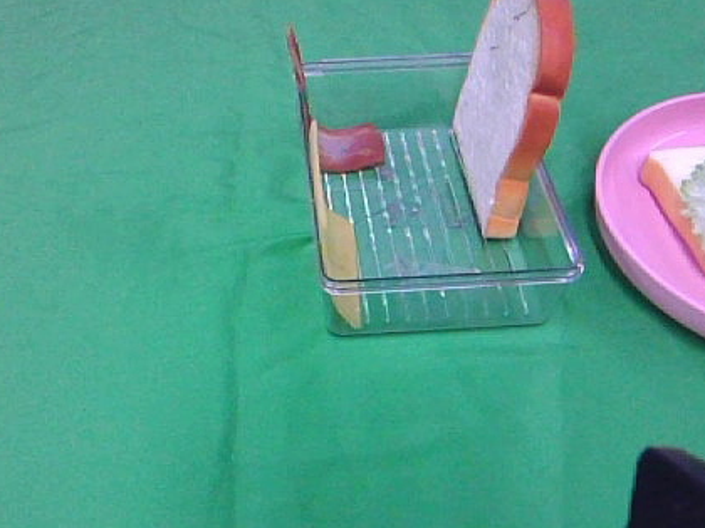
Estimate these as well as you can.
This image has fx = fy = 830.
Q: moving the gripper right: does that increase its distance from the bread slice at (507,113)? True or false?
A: False
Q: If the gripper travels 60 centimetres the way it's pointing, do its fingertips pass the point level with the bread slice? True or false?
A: True
